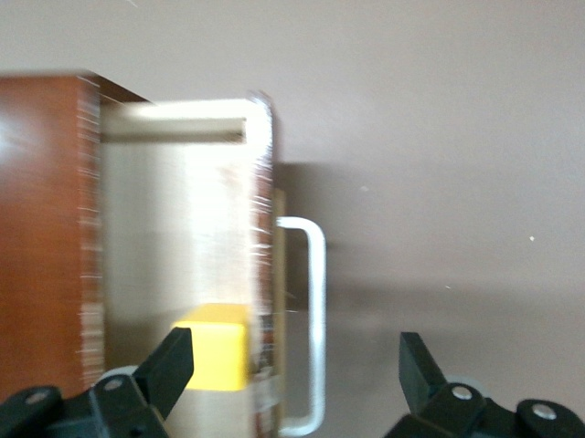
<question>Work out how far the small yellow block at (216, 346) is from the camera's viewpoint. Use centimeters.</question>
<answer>25 centimeters, roughly.</answer>
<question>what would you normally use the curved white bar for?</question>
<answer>it's a handle for pulling the drawer open or pushing it shut.</answer>
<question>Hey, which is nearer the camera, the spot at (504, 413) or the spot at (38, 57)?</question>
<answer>That's the spot at (504, 413).</answer>
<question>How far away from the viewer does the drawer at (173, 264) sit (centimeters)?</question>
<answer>Roughly 29 centimeters from the viewpoint.</answer>
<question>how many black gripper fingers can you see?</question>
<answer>two</answer>
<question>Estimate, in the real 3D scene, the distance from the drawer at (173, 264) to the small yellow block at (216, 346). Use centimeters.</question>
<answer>Roughly 8 centimeters.</answer>
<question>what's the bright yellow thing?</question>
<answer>it looks like a small yellow block.</answer>
